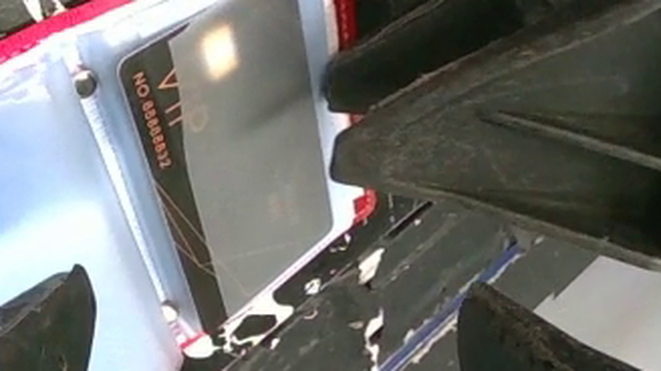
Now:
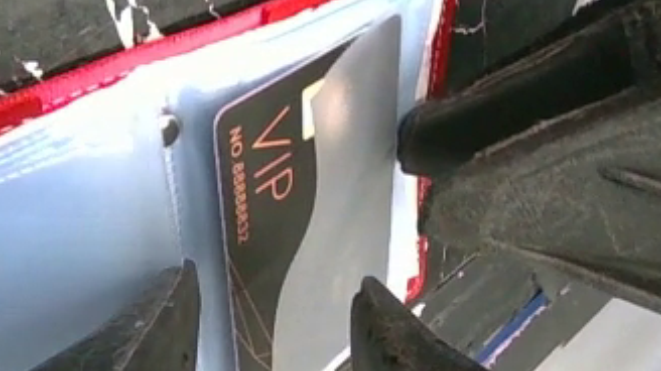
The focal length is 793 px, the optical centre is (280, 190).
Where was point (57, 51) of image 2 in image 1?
out of view
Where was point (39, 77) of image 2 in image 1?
out of view
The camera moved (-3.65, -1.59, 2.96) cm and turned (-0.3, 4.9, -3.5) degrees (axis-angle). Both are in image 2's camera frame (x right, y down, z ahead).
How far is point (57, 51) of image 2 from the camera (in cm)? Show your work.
Same point in image 1: out of view, so can't triangulate
Depth ≈ 11.9 cm
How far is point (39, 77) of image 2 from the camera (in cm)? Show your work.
Same point in image 1: out of view, so can't triangulate
Depth ≈ 11.9 cm
